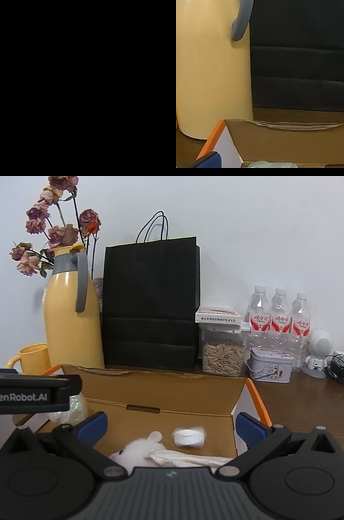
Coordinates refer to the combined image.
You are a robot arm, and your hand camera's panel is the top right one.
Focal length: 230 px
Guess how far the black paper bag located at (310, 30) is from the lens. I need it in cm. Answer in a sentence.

The estimated depth of the black paper bag located at (310, 30) from the camera is 43.7cm.

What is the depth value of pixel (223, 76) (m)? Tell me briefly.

Pixel (223, 76) lies at roughly 0.348m from the camera.

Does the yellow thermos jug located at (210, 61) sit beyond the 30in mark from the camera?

Nope.

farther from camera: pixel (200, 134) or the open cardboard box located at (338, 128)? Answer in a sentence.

Of pixel (200, 134) and the open cardboard box located at (338, 128), the more remote from the camera is pixel (200, 134).

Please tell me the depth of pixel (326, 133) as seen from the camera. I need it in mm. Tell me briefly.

From the lens, pixel (326, 133) is about 276mm away.

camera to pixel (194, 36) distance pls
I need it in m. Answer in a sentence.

From where the picture was taken, pixel (194, 36) is about 0.324m away.

